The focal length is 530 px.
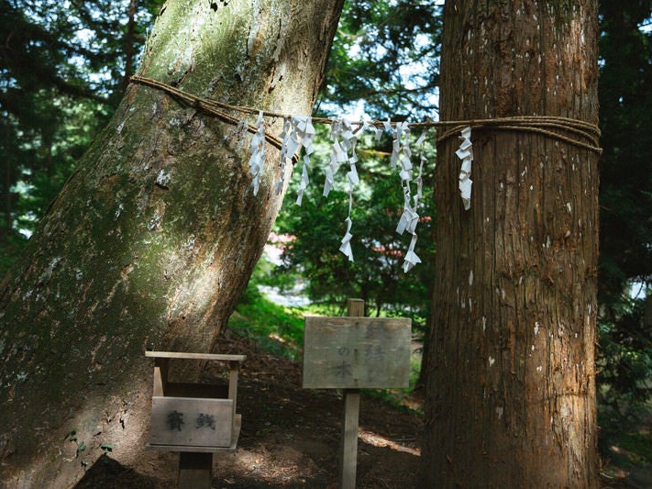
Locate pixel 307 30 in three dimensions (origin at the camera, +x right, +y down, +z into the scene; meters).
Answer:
(-0.14, -1.64, 4.09)

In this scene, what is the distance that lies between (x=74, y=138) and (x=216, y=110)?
18461 millimetres

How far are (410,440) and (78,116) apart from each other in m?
16.5

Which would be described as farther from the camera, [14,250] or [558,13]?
[14,250]

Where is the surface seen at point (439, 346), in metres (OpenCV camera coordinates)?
(0.60, 0.54, 2.84)

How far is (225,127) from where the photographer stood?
142 inches

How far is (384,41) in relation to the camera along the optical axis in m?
8.27

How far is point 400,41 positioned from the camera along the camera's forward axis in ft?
26.7

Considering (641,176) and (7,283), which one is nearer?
(7,283)

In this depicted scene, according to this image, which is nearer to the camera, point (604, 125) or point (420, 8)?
point (604, 125)

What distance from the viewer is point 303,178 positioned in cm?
283

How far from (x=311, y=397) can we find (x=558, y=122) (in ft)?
12.9

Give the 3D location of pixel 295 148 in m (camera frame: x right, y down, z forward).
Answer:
(-0.17, -0.53, 2.91)

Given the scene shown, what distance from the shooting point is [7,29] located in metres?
9.39

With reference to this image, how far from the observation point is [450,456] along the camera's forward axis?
2.70m

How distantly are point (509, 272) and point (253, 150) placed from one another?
4.90 ft

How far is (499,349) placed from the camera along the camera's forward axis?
8.49 ft

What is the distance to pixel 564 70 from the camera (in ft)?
8.78

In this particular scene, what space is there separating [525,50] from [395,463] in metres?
2.96

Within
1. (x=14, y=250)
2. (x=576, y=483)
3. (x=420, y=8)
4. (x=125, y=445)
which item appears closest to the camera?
(x=576, y=483)

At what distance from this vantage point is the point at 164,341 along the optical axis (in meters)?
3.32

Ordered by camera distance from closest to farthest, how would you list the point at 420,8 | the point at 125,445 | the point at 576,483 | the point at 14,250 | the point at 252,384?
the point at 576,483 < the point at 125,445 < the point at 252,384 < the point at 420,8 < the point at 14,250

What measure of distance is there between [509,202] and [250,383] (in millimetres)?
3884
